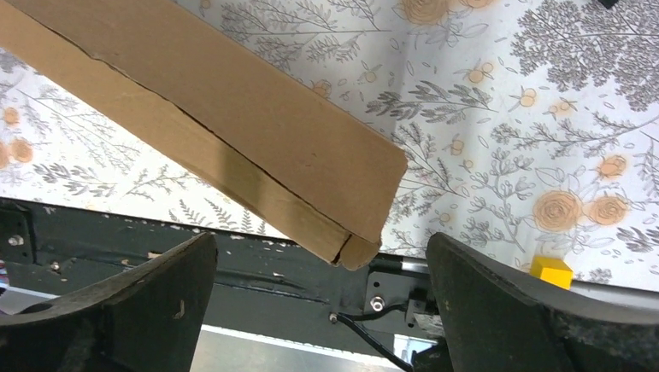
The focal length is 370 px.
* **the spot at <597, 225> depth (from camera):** 330 millimeters
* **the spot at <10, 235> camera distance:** 443 millimeters
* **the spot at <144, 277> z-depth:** 93 millimeters
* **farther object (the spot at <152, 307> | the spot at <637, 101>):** the spot at <637, 101>
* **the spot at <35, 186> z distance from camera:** 427 millimeters
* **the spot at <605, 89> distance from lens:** 303 millimeters
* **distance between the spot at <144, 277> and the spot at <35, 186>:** 449 millimeters
